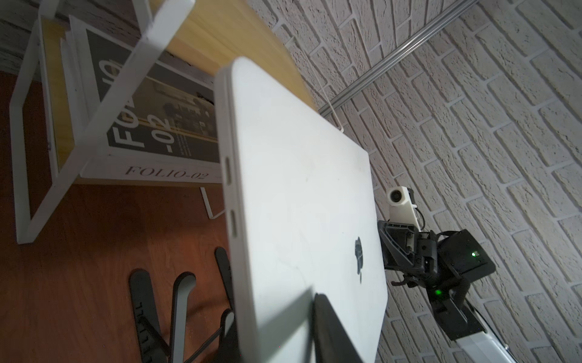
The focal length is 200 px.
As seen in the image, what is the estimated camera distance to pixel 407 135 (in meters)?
0.713

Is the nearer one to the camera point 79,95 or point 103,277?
point 79,95

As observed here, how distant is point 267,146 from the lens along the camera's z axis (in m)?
0.071

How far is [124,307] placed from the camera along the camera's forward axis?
302 millimetres

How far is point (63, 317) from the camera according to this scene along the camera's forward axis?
253mm

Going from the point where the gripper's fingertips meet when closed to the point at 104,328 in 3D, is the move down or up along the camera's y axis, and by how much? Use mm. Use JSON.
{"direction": "down", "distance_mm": 132}

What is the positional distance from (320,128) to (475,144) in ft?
2.457

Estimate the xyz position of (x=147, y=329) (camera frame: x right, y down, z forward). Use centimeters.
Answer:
(-20.8, 20.0, 30.1)

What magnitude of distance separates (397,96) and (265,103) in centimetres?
81.8

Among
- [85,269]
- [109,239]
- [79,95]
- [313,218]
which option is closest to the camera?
[313,218]

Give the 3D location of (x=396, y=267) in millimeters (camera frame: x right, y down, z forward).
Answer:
(179, 125, 332)

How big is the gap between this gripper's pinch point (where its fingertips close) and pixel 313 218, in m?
0.038

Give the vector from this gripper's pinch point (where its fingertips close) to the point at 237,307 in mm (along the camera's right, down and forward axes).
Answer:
(-14, -20, -41)

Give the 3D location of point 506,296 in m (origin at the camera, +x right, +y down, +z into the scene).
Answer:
(0.632, 0.298, 0.582)

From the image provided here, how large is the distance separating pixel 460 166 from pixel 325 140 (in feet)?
2.392

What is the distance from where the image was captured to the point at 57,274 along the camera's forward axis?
264 mm

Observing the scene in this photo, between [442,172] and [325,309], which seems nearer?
[325,309]

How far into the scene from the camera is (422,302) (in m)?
0.699

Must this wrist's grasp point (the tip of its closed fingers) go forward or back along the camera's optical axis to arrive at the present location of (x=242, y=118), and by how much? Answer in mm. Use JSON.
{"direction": "back", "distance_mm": 33}

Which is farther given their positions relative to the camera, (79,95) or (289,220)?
(79,95)

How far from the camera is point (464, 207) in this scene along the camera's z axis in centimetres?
63.1

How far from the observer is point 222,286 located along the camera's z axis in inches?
17.29

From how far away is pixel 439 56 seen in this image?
2.193ft

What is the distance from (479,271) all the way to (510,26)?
691 millimetres

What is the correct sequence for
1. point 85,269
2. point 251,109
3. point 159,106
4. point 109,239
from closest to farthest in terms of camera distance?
point 251,109 < point 159,106 < point 85,269 < point 109,239

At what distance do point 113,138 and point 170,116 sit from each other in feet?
0.255

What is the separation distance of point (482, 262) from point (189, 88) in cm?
54.3
